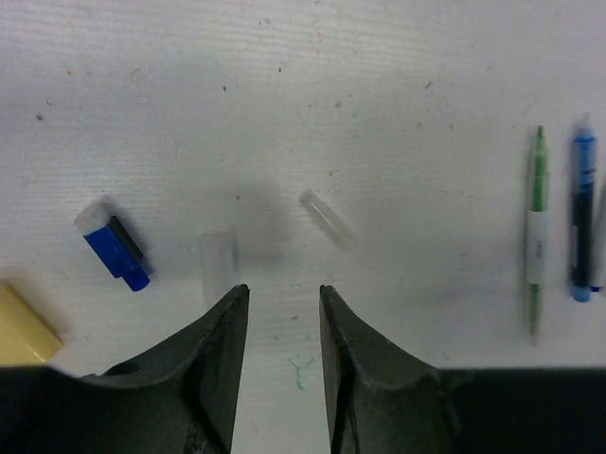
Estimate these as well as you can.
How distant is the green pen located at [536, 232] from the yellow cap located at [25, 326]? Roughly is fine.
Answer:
Approximately 26 cm
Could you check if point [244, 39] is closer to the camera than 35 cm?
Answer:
Yes
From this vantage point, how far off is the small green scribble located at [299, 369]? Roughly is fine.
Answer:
Approximately 21 cm
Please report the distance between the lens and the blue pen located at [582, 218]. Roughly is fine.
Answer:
Approximately 22 cm
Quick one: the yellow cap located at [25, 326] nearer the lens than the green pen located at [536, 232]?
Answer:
Yes
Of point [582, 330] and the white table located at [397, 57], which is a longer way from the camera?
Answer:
Point [582, 330]
